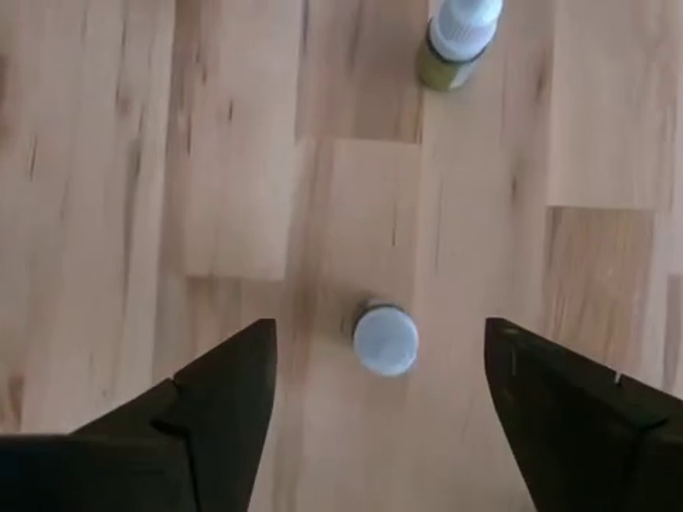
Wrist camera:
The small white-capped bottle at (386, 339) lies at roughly 12 centimetres from the camera.
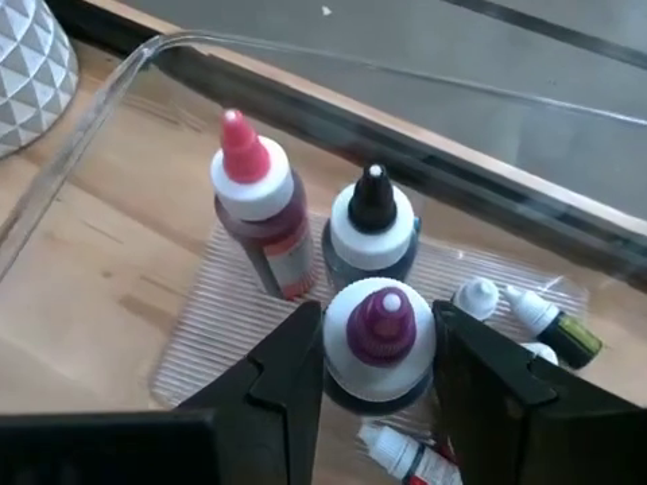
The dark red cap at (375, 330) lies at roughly 9 centimetres from the camera.
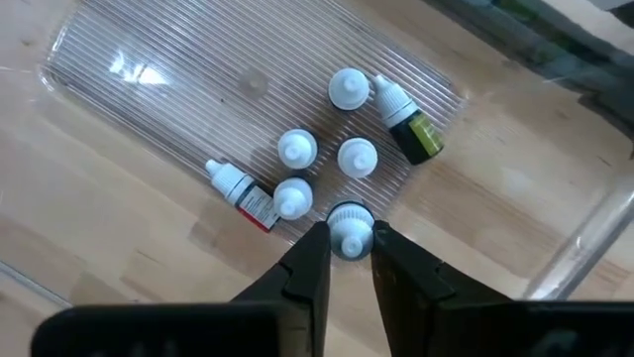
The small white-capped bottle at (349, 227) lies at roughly 10 centimetres from the camera.
